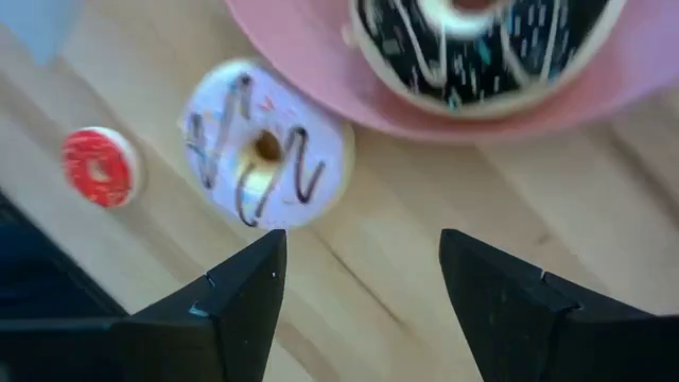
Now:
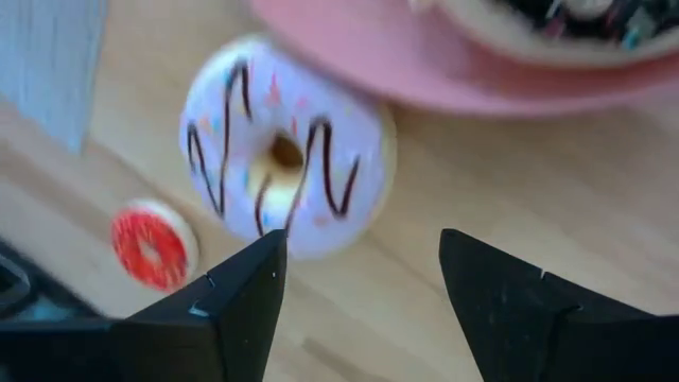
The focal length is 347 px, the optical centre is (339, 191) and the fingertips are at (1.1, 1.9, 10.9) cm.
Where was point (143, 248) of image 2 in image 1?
[92, 170]
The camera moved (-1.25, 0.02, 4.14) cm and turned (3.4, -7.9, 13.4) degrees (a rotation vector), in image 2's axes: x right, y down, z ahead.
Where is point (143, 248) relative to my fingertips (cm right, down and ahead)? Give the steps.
Same point in image 1: (92, 170)
Lens distortion: small, but the shift is too small to rely on once the turn is undone
Depth ≈ 18.1 cm
Right of the camera = (x - centre x) × depth / focal length = (143 - 339) × 18.1 / 347 = -10.2 cm
Down from the camera = (y - centre y) × depth / focal length = (248 - 191) × 18.1 / 347 = 3.0 cm
Offset = (right, down, depth) - fingertips = (-10.2, 3.0, 18.1) - (1.1, 1.9, 10.9) = (-11.3, 1.1, 7.2) cm
Would the fingertips close on that exact spot? no
